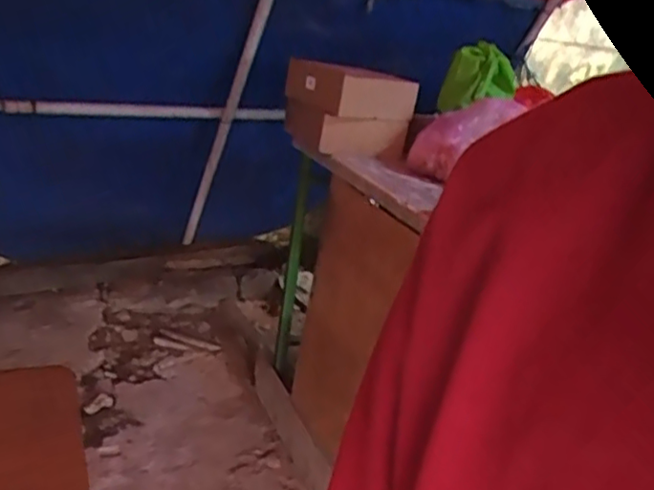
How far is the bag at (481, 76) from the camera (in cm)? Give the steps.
Edge pixels: (437, 100), (516, 82)
Actual size ≈ 22.7 cm
Size in pixels = √((516 − 437)² + (100 − 82)²) = 81 px
Focal length ≈ 650 px
Distance from the camera = focal length × actual size ÷ size in pixels = 650 × 22.7 ÷ 81 = 182.2 cm
